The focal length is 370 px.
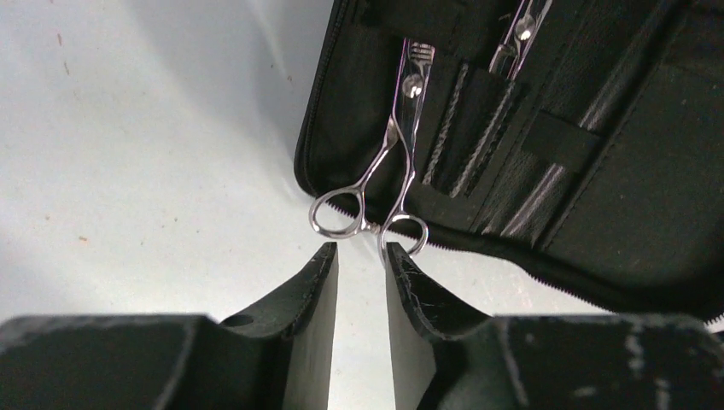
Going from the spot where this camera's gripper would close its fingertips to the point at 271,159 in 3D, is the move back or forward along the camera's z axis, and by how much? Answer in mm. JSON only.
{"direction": "forward", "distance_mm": 20}

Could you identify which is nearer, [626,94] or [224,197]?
[626,94]

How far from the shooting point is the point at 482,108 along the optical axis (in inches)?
5.84

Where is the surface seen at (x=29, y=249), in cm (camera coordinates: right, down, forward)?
(-17.8, 2.3, 19.3)

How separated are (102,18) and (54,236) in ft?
0.378

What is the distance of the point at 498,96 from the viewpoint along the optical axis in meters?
0.145

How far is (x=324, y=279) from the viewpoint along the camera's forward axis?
102mm

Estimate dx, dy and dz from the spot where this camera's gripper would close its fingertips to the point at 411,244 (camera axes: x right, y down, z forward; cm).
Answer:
(2.5, 0.0, 3.2)

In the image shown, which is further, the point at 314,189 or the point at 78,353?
the point at 314,189

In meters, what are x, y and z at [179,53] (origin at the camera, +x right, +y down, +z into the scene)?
(-0.076, -0.063, 0.150)

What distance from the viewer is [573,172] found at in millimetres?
161

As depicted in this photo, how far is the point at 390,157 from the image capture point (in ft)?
0.525

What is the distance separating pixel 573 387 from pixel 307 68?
0.148 meters

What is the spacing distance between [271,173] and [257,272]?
58 millimetres

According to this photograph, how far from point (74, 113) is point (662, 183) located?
259mm

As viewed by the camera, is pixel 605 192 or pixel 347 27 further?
pixel 605 192

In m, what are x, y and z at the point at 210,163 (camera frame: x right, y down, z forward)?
(-0.072, -0.020, 0.171)

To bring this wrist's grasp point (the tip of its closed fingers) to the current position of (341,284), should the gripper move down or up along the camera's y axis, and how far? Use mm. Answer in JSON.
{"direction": "down", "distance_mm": 24}

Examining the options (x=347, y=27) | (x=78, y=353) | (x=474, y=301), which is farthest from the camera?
(x=474, y=301)

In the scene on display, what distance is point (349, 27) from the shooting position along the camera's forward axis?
135 millimetres

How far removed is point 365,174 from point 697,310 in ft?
0.540

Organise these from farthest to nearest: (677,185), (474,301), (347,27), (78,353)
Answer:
1. (474,301)
2. (677,185)
3. (347,27)
4. (78,353)

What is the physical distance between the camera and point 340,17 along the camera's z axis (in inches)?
5.25

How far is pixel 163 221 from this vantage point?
18.4cm

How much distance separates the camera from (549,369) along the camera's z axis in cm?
3.1

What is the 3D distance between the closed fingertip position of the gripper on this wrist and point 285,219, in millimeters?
52
